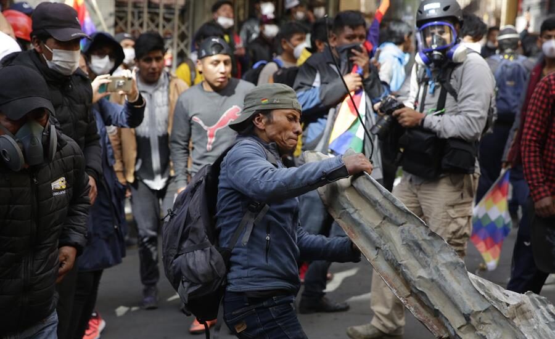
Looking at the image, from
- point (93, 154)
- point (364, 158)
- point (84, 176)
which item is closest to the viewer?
point (364, 158)

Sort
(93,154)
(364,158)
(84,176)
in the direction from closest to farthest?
1. (364,158)
2. (84,176)
3. (93,154)

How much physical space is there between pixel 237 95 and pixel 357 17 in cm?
111

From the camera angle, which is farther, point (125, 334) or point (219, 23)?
point (219, 23)

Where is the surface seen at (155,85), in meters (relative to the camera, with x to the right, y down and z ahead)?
(-1.00, -0.68, 6.14)

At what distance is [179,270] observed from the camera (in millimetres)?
3268

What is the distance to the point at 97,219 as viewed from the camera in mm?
4895

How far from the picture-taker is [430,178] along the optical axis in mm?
5000

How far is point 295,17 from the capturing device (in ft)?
38.5

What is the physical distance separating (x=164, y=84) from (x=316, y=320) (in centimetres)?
226

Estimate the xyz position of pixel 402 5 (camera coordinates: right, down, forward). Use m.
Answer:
(2.81, -3.69, 16.95)

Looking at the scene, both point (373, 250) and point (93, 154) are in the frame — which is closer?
point (373, 250)

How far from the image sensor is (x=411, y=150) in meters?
5.04

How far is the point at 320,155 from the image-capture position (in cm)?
342

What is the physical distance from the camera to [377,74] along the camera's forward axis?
5.79 m

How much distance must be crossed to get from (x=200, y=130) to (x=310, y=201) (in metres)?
0.97

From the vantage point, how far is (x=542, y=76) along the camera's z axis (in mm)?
6820

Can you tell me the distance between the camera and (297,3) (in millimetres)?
11664

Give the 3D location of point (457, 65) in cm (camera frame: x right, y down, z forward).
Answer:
(119, -69, 498)

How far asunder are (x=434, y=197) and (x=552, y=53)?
102 inches

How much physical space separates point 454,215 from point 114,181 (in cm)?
229

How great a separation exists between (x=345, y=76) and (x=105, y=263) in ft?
7.19

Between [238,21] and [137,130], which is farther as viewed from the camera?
[238,21]
